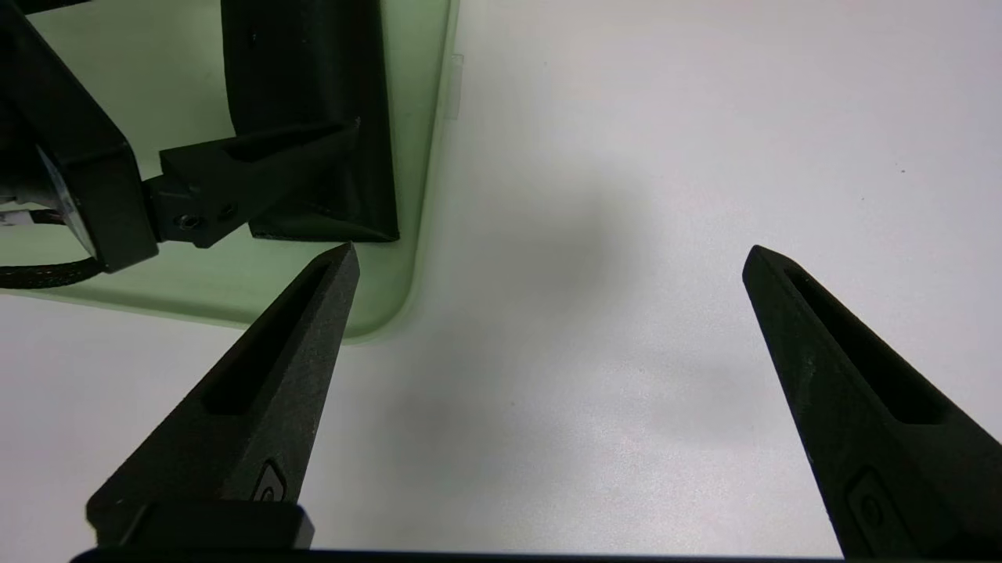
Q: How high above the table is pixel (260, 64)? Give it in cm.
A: 3.6
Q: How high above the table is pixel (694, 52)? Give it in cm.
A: 0.0
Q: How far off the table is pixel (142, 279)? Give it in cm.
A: 0.0
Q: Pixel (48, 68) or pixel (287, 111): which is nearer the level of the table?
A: pixel (287, 111)
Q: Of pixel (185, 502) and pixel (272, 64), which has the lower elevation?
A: pixel (272, 64)
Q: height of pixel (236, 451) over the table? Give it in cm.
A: 17.0
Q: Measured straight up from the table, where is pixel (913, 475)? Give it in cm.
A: 16.3
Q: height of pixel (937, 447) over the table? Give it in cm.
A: 16.0
